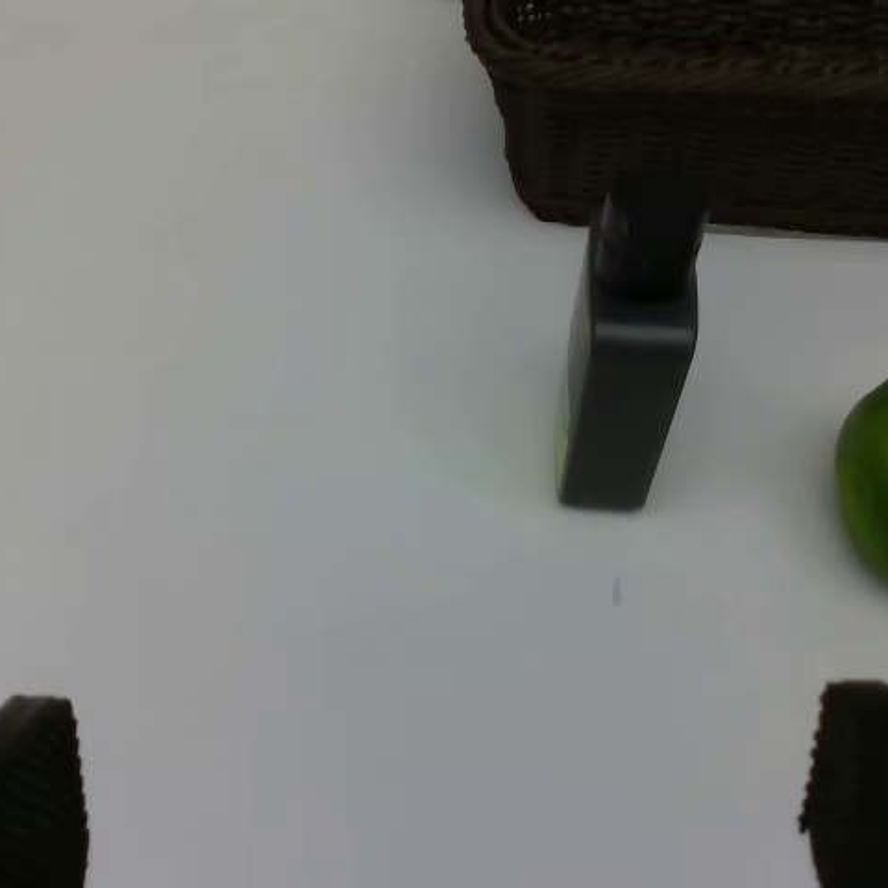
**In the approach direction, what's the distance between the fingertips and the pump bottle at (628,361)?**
About 234 millimeters.

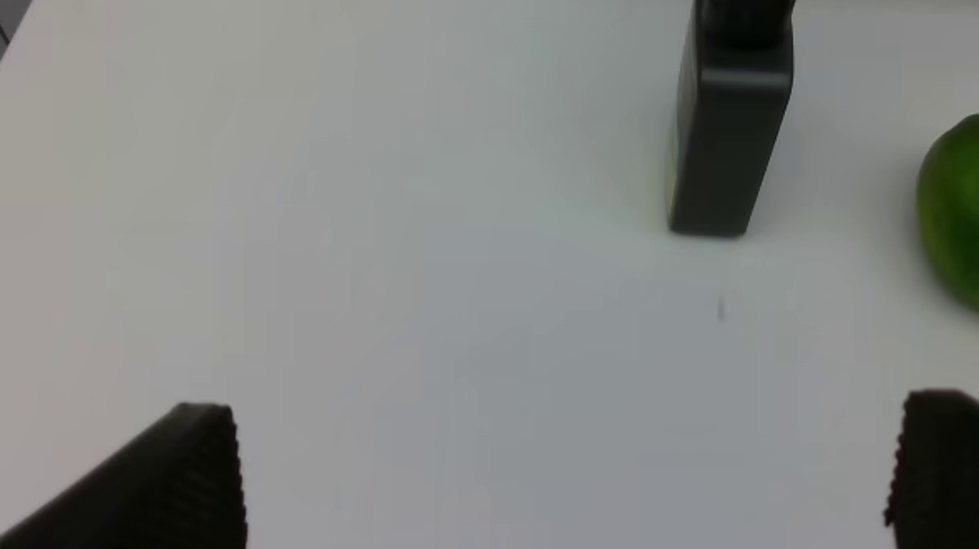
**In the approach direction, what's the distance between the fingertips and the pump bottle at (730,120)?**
About 238 millimeters.

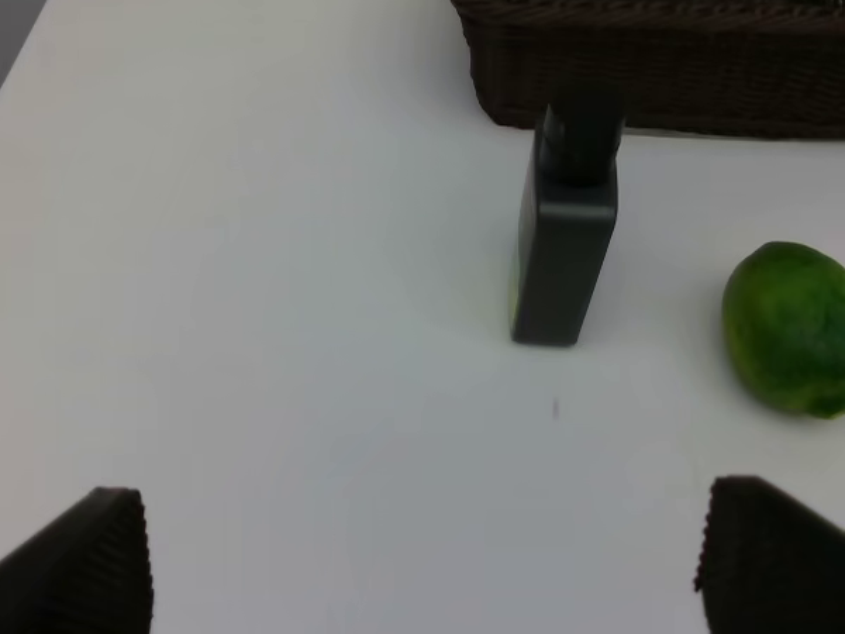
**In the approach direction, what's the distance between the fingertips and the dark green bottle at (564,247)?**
About 238 millimeters.

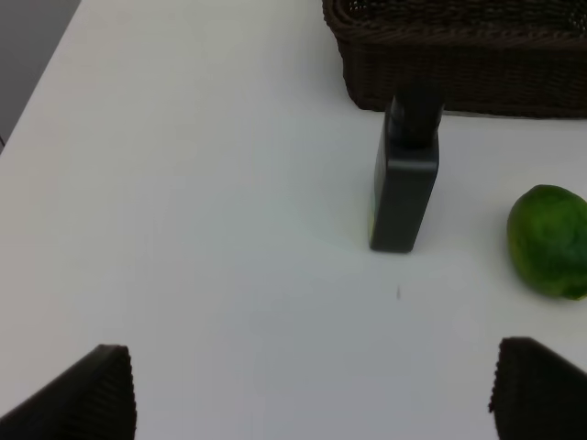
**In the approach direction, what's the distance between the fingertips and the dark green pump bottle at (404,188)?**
About 238 millimeters.

